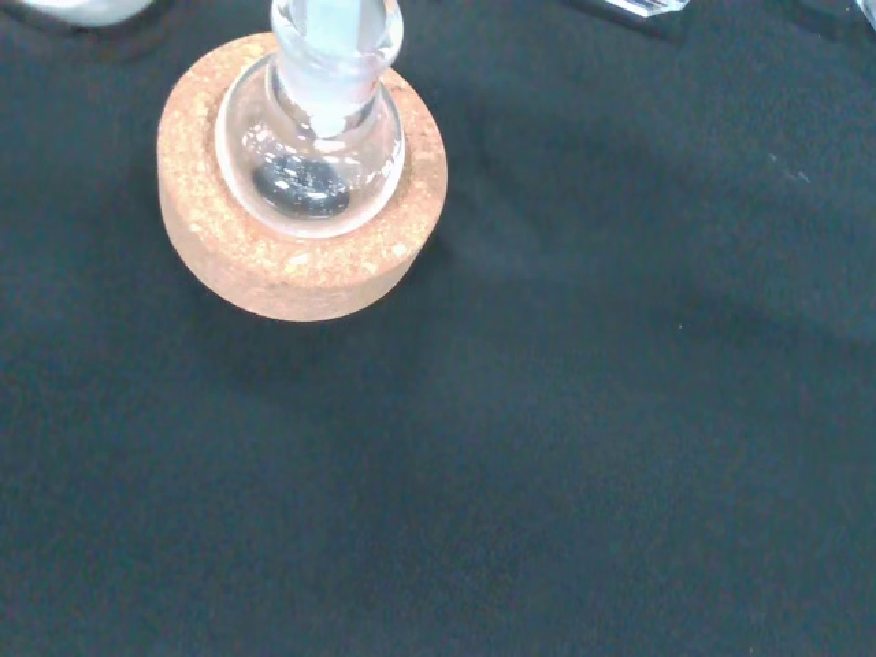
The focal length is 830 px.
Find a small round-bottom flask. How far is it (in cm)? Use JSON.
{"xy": [308, 123], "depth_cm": 20.4}
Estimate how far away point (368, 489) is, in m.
0.231
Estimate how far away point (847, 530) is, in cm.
27.1
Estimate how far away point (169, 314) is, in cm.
23.1
